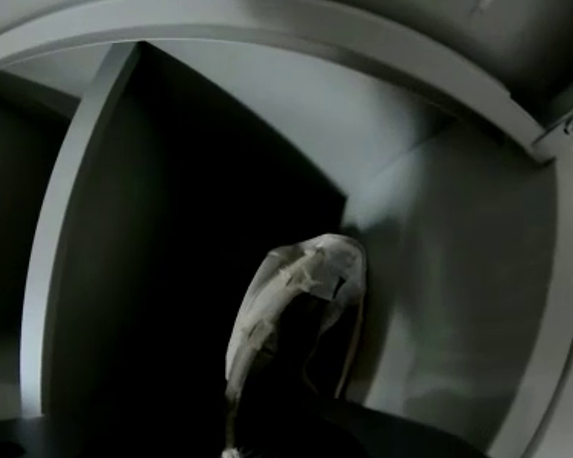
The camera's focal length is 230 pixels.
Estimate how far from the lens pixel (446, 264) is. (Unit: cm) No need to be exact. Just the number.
10
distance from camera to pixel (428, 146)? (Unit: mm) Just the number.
140
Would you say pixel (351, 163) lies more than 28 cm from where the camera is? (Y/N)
N
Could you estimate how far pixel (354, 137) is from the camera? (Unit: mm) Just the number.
165
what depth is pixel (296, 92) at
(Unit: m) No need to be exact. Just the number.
0.13
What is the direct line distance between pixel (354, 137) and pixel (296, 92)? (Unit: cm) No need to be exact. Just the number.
5
